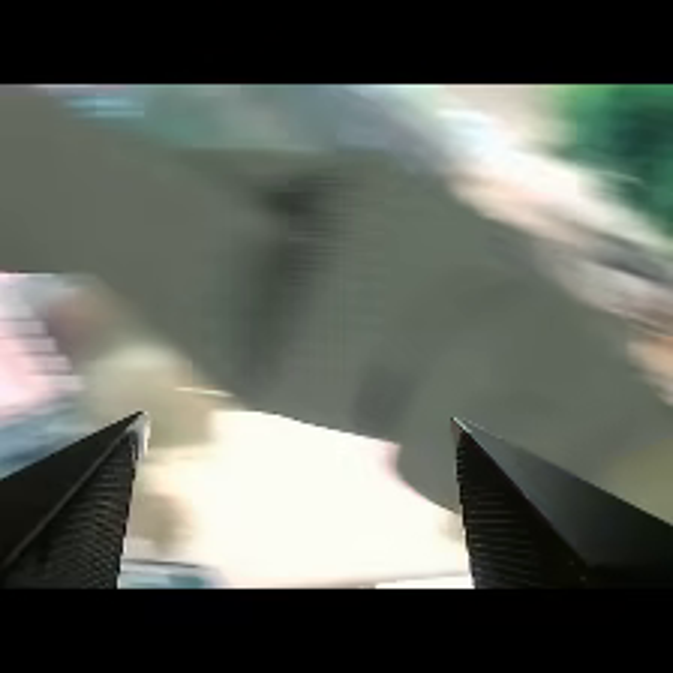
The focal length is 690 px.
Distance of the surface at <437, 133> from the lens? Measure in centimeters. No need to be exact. 32 cm from the camera.
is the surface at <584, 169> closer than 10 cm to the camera no
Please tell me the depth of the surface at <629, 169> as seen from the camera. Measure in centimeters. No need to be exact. Roughly 31 cm from the viewpoint.
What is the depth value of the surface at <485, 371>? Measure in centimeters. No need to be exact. Roughly 33 cm.
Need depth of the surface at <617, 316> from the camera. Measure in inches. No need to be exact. It's 13 in away.
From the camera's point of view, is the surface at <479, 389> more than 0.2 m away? yes
